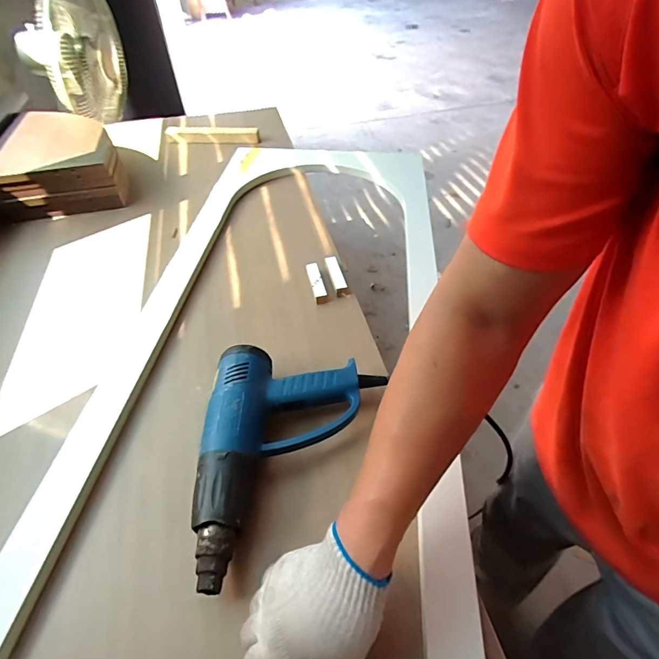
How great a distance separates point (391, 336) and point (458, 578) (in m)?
1.332

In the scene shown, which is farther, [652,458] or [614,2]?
[652,458]

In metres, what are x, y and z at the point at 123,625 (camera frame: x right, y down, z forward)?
(-0.196, 0.283, 0.397)

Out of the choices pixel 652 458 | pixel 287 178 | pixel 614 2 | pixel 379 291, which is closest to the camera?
pixel 614 2

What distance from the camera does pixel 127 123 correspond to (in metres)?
1.287

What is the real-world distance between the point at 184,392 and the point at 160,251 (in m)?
0.344

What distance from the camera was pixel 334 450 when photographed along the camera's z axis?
20.44 inches

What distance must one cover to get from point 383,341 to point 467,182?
1.561 m

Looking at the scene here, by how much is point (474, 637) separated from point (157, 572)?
31.4cm

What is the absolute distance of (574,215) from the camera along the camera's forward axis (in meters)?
0.255

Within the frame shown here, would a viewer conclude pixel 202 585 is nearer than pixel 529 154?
No

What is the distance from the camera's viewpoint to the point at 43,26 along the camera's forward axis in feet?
3.697

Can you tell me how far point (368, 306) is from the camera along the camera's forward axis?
1.783 meters

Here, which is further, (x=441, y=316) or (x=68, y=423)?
(x=68, y=423)

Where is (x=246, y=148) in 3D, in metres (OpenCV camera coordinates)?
(-0.219, -0.478, 1.079)

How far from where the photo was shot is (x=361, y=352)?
66.3 cm

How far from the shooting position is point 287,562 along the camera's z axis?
14.40 inches

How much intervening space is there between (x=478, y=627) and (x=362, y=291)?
1568 mm

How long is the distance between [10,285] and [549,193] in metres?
1.032

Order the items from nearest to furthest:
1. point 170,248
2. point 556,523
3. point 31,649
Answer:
point 31,649, point 556,523, point 170,248

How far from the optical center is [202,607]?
40.9 cm

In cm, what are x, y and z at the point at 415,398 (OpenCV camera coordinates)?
(6.8, 5.5, 32.7)

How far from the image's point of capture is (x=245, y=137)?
1.151 metres
